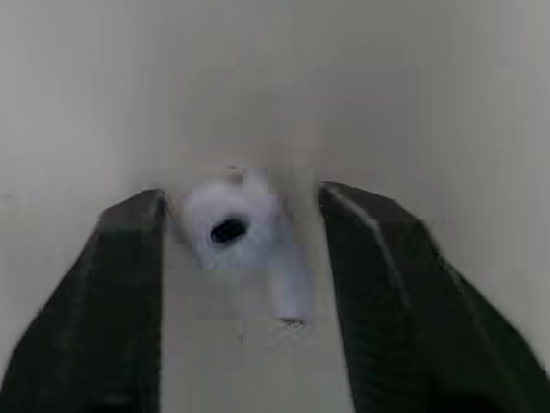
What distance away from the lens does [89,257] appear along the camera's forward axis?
74mm

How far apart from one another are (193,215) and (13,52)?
0.124 feet

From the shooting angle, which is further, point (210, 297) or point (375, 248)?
point (210, 297)

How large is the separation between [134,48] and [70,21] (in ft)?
0.034

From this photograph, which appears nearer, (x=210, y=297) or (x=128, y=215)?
(x=128, y=215)

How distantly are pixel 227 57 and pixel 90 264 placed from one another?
0.039 metres

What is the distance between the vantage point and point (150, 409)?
0.070 meters

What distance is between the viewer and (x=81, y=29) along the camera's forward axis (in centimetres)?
8.7

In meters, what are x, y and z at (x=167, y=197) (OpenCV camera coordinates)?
(-0.018, -0.002, 0.099)

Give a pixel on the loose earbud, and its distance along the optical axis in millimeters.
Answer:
(234, 221), 101 millimeters

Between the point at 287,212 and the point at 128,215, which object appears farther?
the point at 287,212

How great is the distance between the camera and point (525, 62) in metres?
0.103

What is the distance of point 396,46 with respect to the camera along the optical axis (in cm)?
9.8

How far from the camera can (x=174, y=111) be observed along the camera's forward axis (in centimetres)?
9.4

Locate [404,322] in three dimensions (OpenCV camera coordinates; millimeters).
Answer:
(14, 12, 69)

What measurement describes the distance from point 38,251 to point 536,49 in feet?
0.290

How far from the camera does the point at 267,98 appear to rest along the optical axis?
9.6cm

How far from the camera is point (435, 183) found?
4.23 inches
